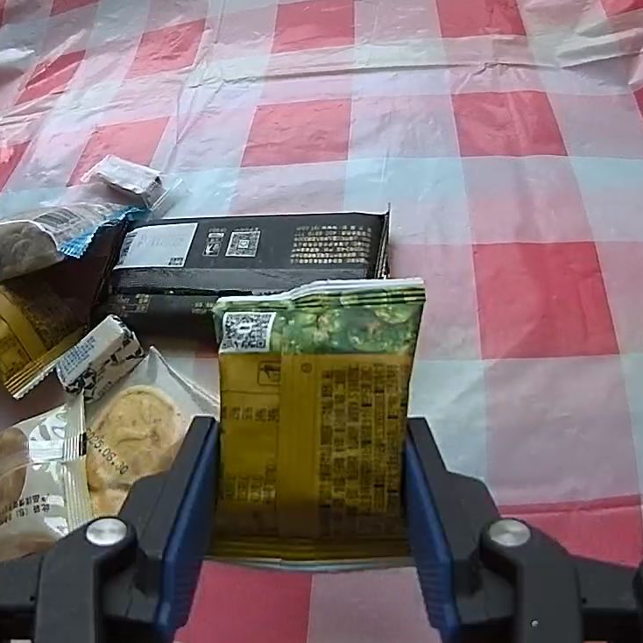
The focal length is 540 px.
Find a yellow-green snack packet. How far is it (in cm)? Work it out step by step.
Location: (314, 362)
Opposite edges: (316, 559), (319, 282)
Span in the image = sqrt((319 - 316)^2 + (559 - 282)^2) = 277 px
True span: about 6.3 cm
Distance from the camera = focal length * true span / span in the image = 540 * 6.3 / 277 = 12.3 cm
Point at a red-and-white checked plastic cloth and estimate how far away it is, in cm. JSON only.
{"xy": [625, 69], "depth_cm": 26.1}
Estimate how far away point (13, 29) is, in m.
0.41
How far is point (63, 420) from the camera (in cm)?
19.0
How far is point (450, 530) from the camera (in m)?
0.08
